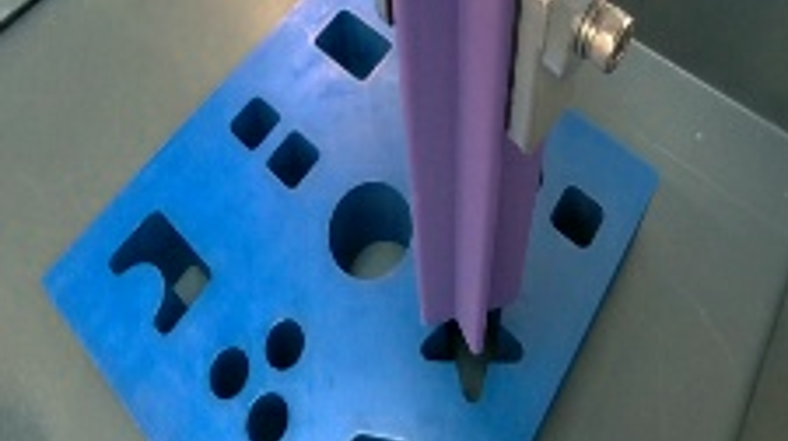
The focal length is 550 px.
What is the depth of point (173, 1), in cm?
42.8
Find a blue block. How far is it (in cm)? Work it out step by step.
Location: (253, 218)
Endpoints: (147, 169), (535, 438)
Span in the image = √((535 − 147)² + (438 − 169)²) = 472 px
Physical span ≈ 22.7 cm
Depth = focal length × physical span / span in the image = 550 × 22.7 / 472 = 26.5 cm
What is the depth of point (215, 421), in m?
0.238
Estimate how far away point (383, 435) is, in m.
0.233
